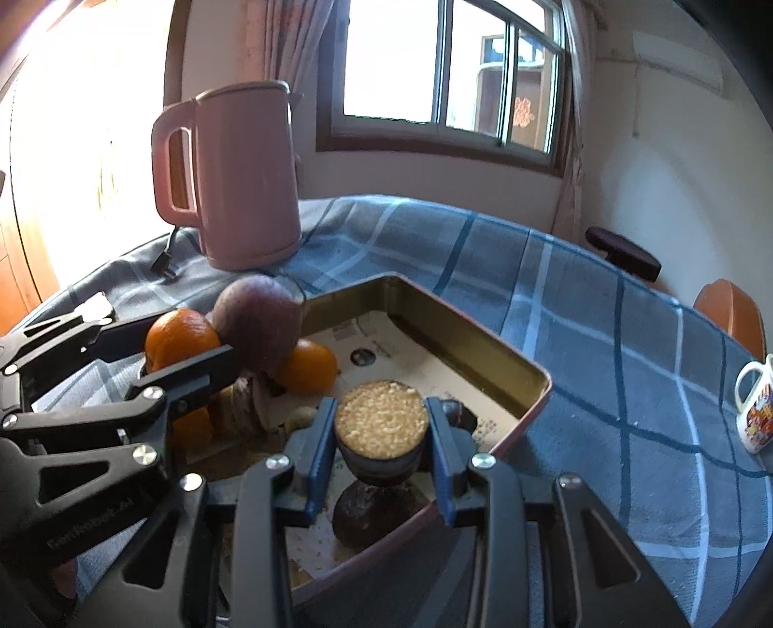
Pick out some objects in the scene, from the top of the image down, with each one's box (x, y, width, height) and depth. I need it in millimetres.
pink electric kettle: [152, 81, 149, 189], 297 mm
metal tray: [293, 273, 259, 331], 168 mm
purple round fruit: [212, 275, 89, 99], 130 mm
orange fruit: [274, 338, 64, 57], 171 mm

